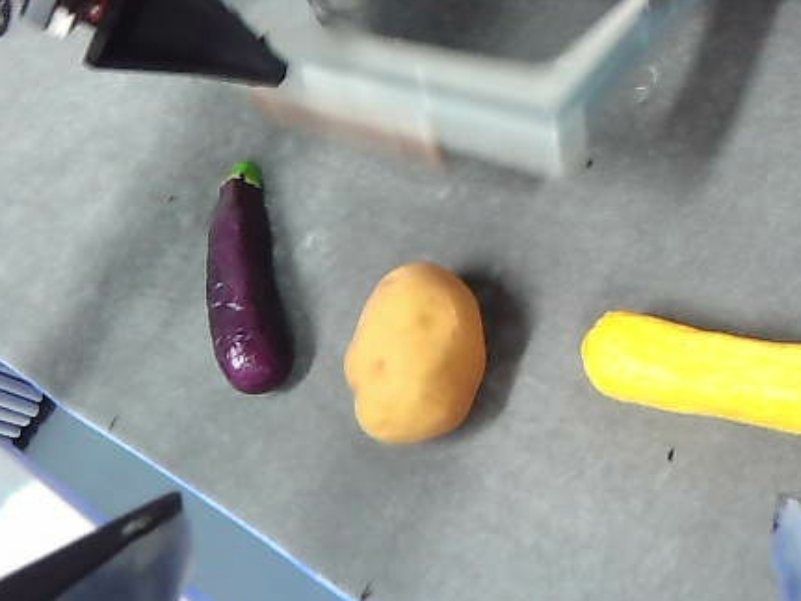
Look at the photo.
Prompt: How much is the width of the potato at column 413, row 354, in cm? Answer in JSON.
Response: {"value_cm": 6.6}

